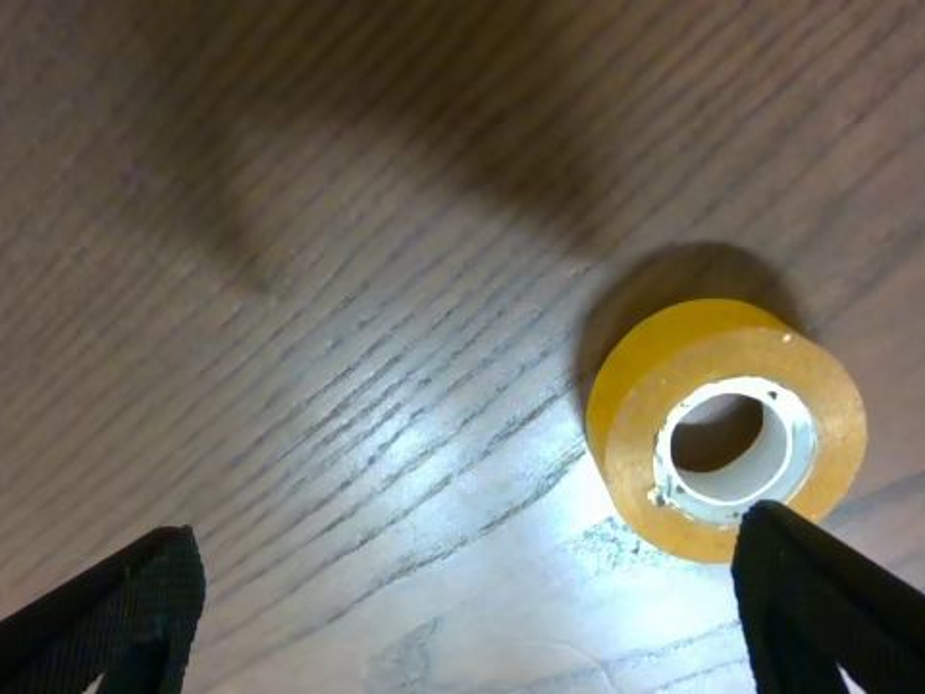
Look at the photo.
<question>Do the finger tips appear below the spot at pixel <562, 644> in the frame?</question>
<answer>No.</answer>
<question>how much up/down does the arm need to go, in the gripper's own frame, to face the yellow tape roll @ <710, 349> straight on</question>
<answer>Up: 0.8 inches.</answer>
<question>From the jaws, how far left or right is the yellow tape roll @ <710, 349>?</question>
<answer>Right: 2.0 inches.</answer>
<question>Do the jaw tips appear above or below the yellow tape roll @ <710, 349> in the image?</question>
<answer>Below.</answer>
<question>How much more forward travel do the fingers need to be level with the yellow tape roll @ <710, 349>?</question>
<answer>1.5 inches.</answer>
